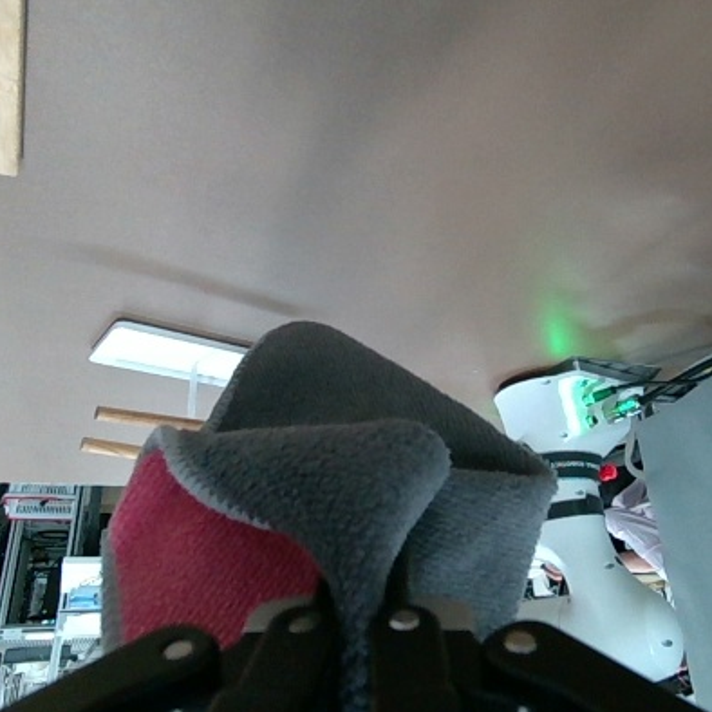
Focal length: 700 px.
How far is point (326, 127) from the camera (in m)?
0.514
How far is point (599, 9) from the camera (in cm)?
44.2
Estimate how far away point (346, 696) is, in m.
0.118
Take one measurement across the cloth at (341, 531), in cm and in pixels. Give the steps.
Real size ≈ 10.1 cm
Opposite edges: (139, 457), (517, 597)
Size in pixels = sqrt((517 - 139)^2 + (597 - 457)^2) = 403 px
